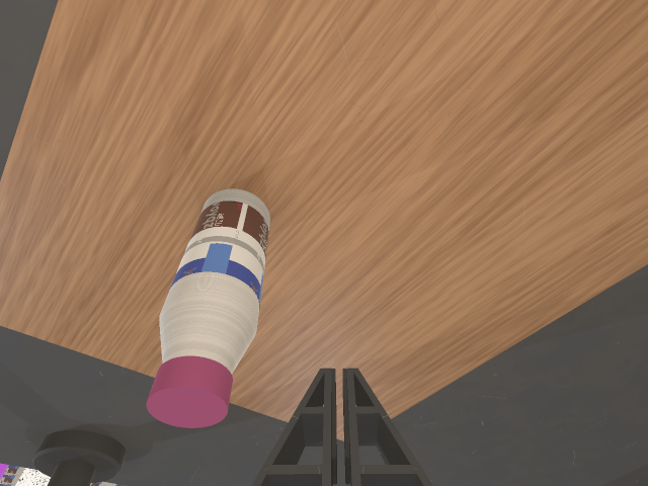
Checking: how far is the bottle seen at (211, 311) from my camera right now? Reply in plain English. Around 15.6 cm.
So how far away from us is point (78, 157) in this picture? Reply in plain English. It's roughly 21.5 cm from the lens.
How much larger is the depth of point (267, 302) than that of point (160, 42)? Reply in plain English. My estimate is 11.4 cm.
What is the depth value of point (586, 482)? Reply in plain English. The depth is 56.6 cm.
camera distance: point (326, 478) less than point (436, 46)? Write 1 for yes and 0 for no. 1
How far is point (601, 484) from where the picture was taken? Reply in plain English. Approximately 57.4 cm.
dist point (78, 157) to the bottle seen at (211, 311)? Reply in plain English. It's about 13.8 cm.
